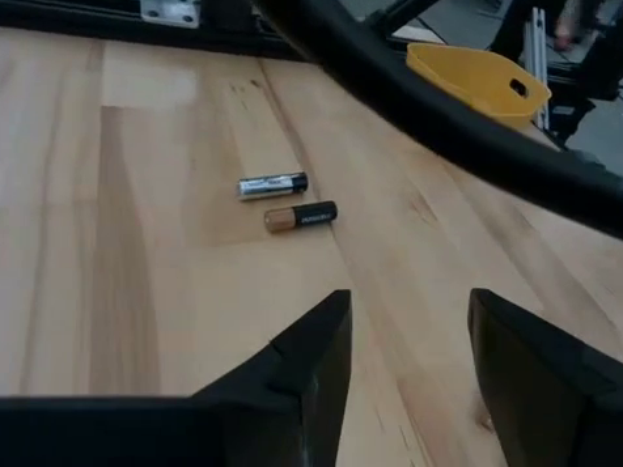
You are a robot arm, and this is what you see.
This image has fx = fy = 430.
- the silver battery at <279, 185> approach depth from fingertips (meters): 0.189
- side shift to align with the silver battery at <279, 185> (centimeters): 7.2 left
